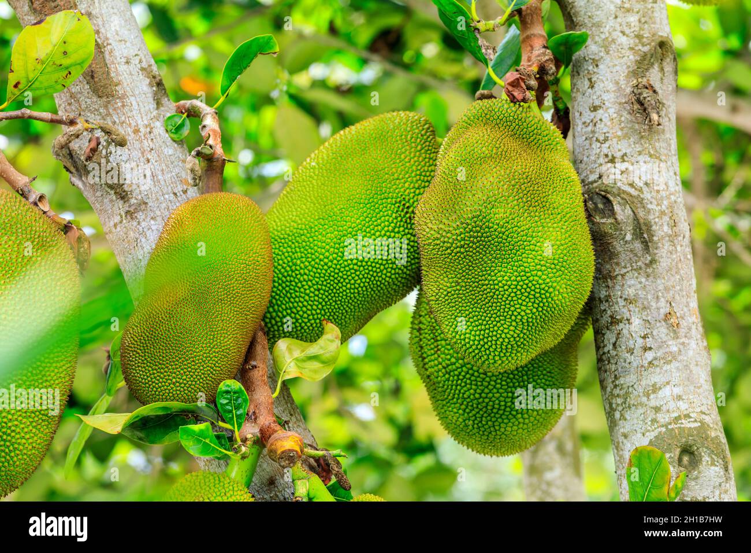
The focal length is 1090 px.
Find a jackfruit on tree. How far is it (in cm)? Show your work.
Position in the image: (505, 235)
Opposite edges: (502, 100), (507, 368)
Span in pixels = √((507 − 502)² + (368 − 100)²) = 268 px
True span ≈ 35.1 cm
Depth = focal length × true span ÷ span in pixels = 1090 × 35.1 ÷ 268 = 142.8 cm
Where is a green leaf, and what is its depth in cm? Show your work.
Position in the image: (152, 421)
Opposite edges: (85, 423), (216, 414)
Span in pixels = √((216 − 85)² + (423 − 414)²) = 131 px
True span ≈ 15.9 cm
Depth = focal length × true span ÷ span in pixels = 1090 × 15.9 ÷ 131 = 132.3 cm
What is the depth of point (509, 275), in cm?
140.7
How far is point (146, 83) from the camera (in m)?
1.496
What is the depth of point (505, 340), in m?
1.419
